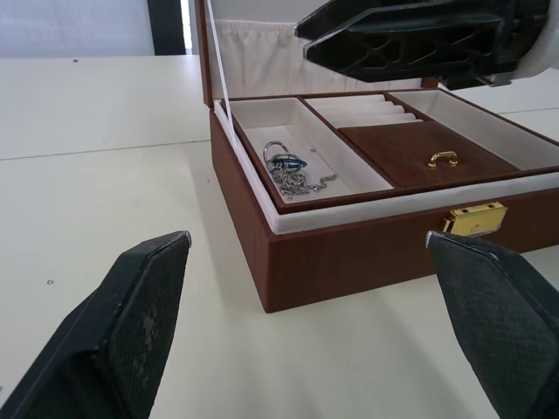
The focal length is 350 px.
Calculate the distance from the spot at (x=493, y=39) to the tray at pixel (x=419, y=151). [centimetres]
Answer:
~7.2 centimetres
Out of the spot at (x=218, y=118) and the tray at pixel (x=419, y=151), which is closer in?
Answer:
The tray at pixel (x=419, y=151)
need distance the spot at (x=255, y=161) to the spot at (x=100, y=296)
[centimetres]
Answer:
~13.3 centimetres
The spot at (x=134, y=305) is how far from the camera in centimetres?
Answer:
~6.4 centimetres
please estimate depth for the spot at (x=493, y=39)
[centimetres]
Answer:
~14.6 centimetres
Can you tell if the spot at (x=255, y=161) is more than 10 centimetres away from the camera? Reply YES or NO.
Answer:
YES
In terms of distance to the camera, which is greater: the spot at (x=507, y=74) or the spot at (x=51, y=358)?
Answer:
The spot at (x=507, y=74)
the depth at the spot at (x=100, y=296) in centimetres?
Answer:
~6.3 centimetres
